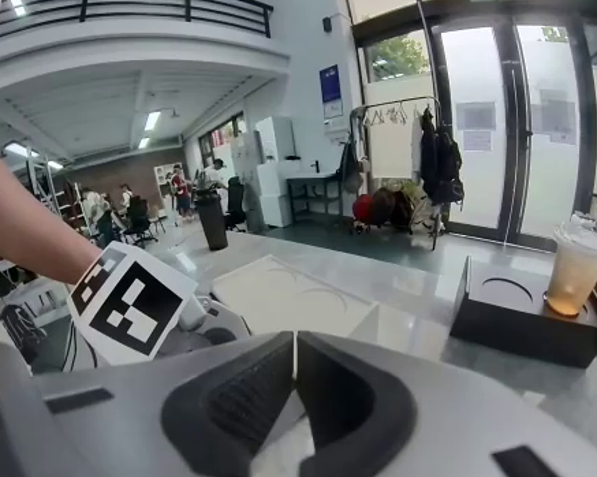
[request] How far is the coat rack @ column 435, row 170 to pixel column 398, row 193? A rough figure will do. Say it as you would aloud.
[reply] Sixty-eight centimetres.
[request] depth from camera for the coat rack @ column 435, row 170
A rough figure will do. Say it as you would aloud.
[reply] One hundred sixty-nine centimetres.
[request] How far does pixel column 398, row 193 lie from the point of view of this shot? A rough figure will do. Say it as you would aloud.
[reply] Two hundred thirty-five centimetres.
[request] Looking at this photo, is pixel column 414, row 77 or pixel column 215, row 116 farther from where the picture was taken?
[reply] Pixel column 215, row 116.
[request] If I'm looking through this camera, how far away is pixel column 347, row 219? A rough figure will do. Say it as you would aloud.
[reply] Two hundred eighty-four centimetres.
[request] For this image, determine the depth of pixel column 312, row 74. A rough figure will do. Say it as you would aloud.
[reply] Two hundred thirty-five centimetres.
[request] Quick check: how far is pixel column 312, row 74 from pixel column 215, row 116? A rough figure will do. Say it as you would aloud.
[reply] Three hundred two centimetres.
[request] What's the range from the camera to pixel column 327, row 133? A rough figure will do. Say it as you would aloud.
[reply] Two hundred fifty-eight centimetres.
